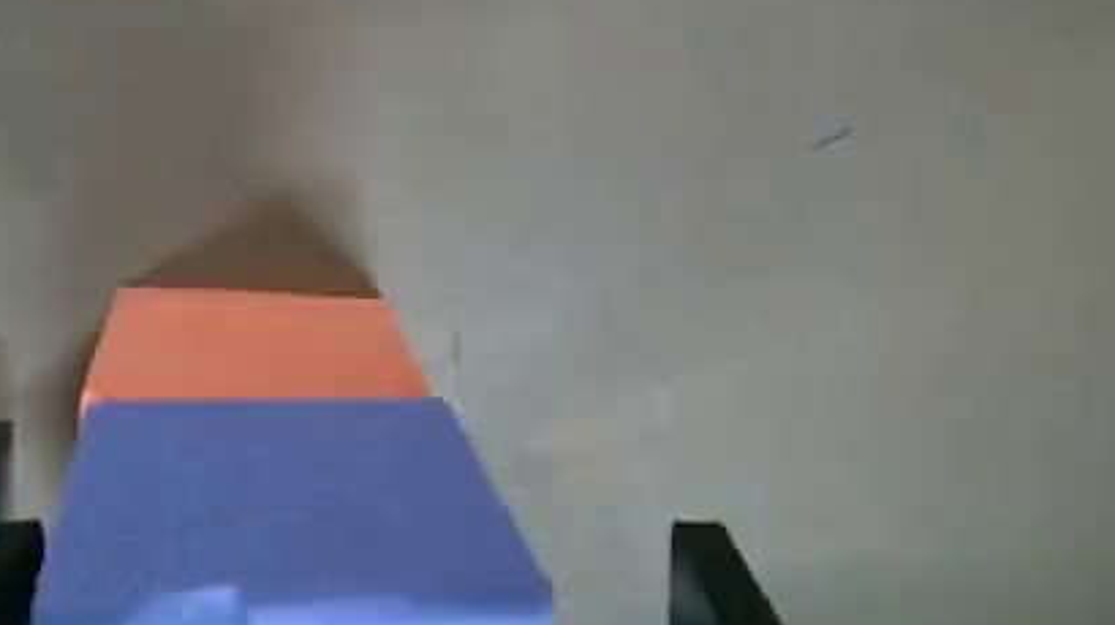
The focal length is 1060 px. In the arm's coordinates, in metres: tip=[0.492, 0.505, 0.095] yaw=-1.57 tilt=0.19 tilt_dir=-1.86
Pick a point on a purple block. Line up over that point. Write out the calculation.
Purple block: at (289, 536)
Spot straight below the gripper: (367, 530)
Offset right in the picture ≈ -0.012 m
Offset up in the picture ≈ 0.018 m
Picture right, in the arm's axes = (cos(yaw), sin(yaw)) = (cos(-1.57), sin(-1.57)) = (0.001, -1.000)
Picture up, in the arm's axes = (-sin(yaw), cos(yaw)) = (1.000, 0.001)
Move = offset right × picture right + offset up × picture up = -0.012 × (0.001, -1.000) + 0.018 × (1.000, 0.001) = (0.018, 0.012) m
New position = tip + move = (0.492, 0.505) + (0.018, 0.012) = (0.510, 0.517) m
Length of the move = √(0.018² + 0.012²) = 0.022 m
Lined up already (within 0.02 m)? 0.022 ≥ 0.02, so no
